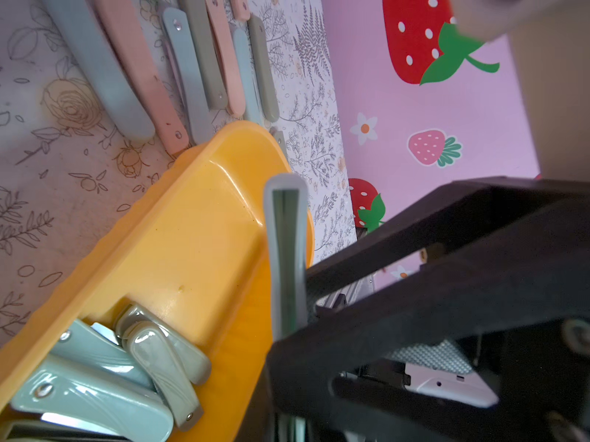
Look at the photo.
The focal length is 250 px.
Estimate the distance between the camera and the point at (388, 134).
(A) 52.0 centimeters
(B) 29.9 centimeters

A

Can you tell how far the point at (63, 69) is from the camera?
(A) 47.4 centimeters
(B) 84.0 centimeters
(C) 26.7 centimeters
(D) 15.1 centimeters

D

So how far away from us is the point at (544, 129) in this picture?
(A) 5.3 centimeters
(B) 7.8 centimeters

B

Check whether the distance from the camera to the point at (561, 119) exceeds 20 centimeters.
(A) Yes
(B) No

B

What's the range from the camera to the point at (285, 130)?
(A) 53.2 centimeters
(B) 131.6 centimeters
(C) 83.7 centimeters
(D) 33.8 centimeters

D

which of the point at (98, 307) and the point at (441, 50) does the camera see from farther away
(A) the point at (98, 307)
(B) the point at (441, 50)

B

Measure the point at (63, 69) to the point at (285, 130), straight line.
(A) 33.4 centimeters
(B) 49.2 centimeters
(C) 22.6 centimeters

C

